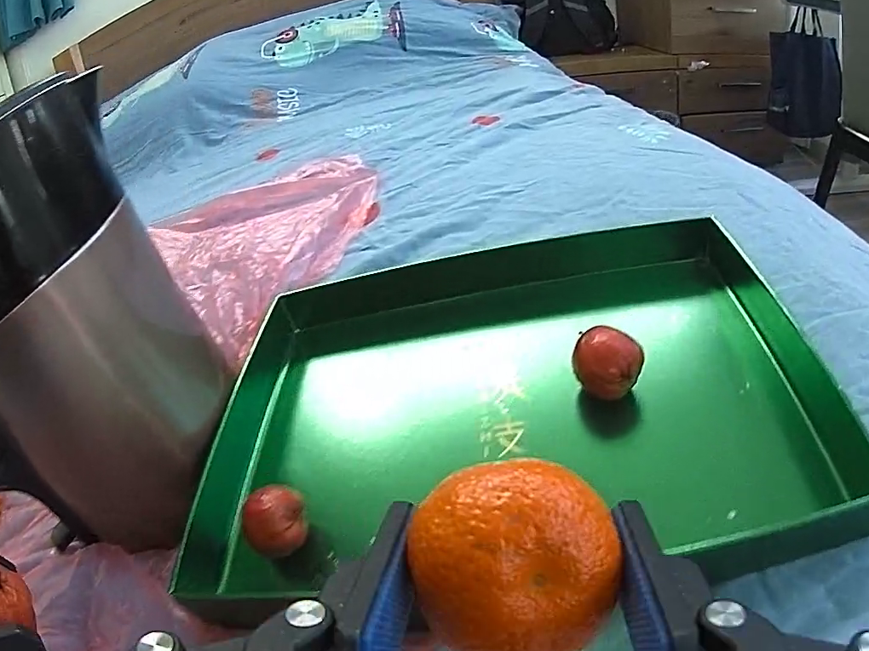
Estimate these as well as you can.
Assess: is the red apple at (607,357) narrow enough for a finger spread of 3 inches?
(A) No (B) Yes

(B) Yes

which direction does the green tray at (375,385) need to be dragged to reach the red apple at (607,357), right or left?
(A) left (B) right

(B) right

